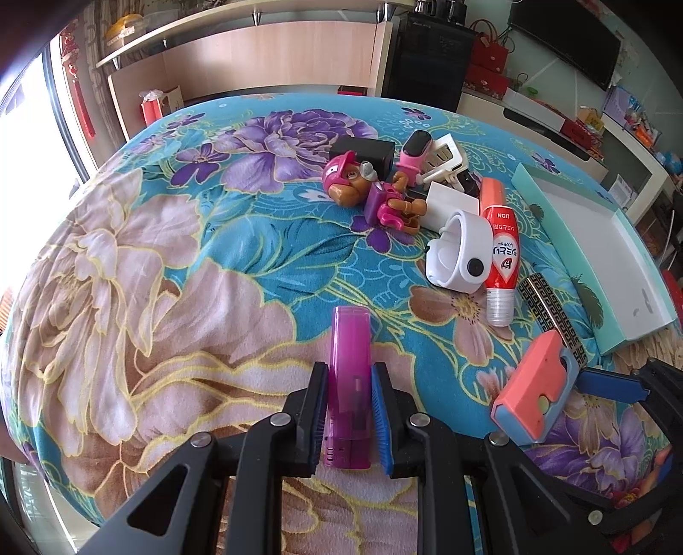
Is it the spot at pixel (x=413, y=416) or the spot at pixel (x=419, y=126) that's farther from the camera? The spot at pixel (x=419, y=126).
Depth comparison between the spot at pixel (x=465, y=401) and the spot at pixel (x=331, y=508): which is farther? The spot at pixel (x=465, y=401).
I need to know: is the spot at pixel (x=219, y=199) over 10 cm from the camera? Yes.
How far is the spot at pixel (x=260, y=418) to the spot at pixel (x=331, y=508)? 5.5 cm.
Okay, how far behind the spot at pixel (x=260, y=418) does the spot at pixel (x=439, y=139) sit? 7.6 cm.
